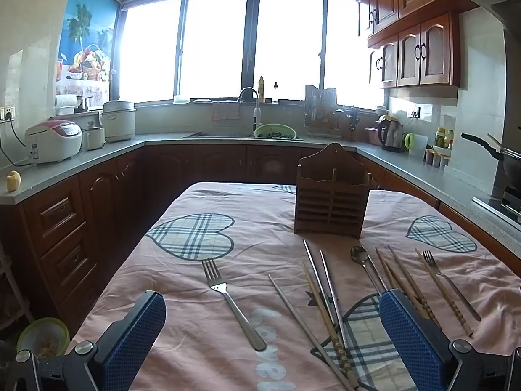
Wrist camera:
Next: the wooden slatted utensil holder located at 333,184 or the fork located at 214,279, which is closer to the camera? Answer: the fork
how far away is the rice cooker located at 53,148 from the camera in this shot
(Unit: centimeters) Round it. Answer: 85 cm
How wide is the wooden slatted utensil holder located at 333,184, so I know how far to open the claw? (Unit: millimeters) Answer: 146 mm
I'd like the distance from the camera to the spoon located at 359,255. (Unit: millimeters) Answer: 457 mm
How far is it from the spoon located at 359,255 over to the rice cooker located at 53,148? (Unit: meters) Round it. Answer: 1.29 m
